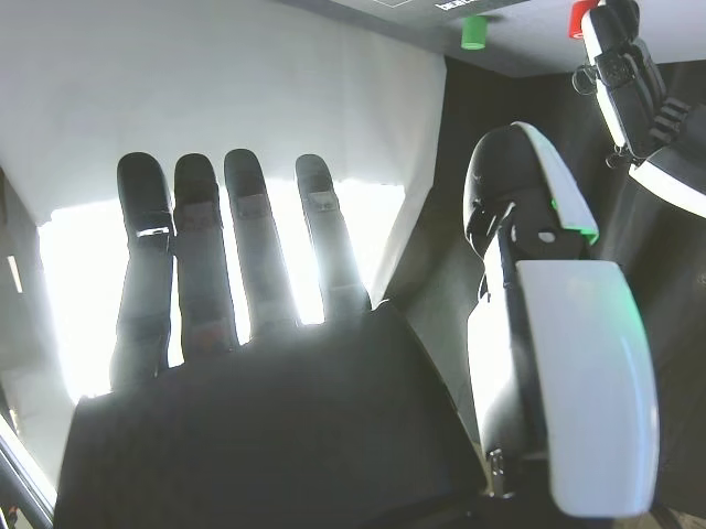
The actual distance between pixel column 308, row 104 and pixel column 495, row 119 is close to 42.1 cm.
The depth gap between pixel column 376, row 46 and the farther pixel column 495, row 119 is 19.6 cm.
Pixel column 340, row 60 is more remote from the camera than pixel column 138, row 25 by 13.7 cm.
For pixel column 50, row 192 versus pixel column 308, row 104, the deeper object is pixel column 308, row 104.
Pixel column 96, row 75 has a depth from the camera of 34.9 cm.
